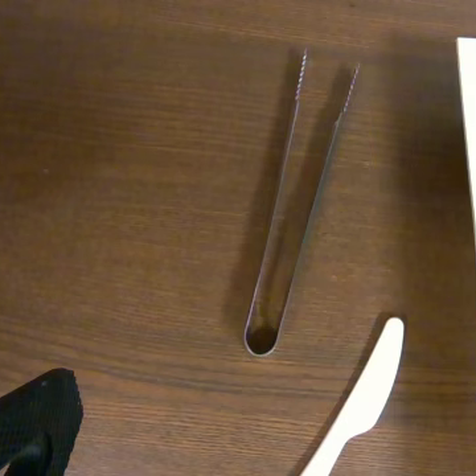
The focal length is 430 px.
To aim directly at the white plastic knife at (364, 402), the end effector must shift, in its own camera frame, down.
In the photo, the white plastic knife at (364, 402) is found to the right of the gripper.
The white plastic knife at (364, 402) lies ahead of the gripper tips, along the gripper axis, by 13.0 centimetres.
